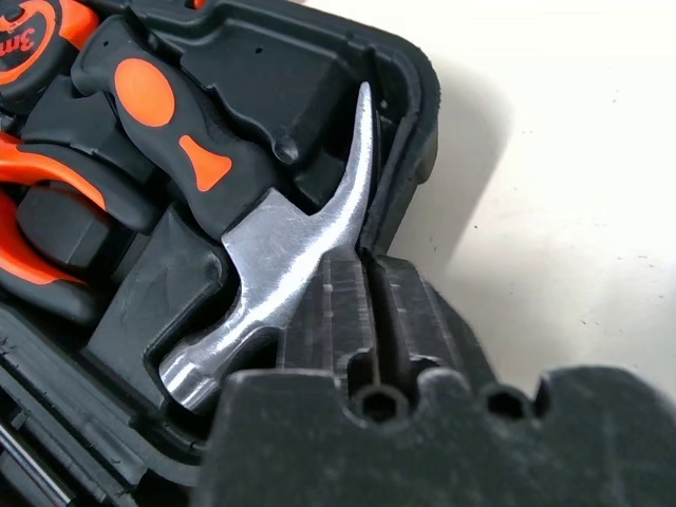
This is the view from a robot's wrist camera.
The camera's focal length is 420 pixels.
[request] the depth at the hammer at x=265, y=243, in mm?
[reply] 117 mm
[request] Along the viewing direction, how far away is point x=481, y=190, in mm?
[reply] 124 mm
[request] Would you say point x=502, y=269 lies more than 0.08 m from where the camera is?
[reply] yes
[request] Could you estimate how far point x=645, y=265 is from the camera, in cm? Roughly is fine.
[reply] 11 cm
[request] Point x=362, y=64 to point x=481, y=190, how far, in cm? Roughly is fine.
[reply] 5 cm
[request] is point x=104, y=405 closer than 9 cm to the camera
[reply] no
